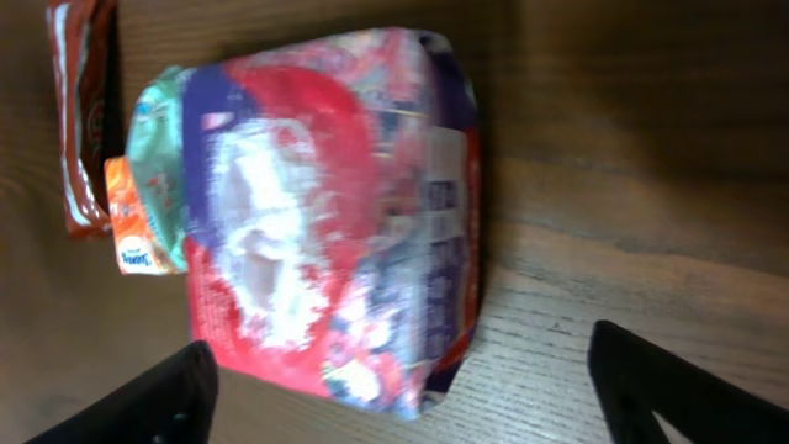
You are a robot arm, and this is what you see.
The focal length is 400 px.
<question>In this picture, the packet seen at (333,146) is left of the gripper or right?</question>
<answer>Left, judging by the image.</answer>
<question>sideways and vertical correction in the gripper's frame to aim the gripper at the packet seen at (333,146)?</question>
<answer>The gripper should go 1.8 cm to the left and 4.0 cm up.</answer>
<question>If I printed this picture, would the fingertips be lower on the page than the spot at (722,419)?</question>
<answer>No.</answer>
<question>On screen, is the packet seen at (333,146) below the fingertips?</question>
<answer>No.</answer>
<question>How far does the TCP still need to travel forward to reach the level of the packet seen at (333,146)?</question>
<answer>Something like 5.3 cm.</answer>
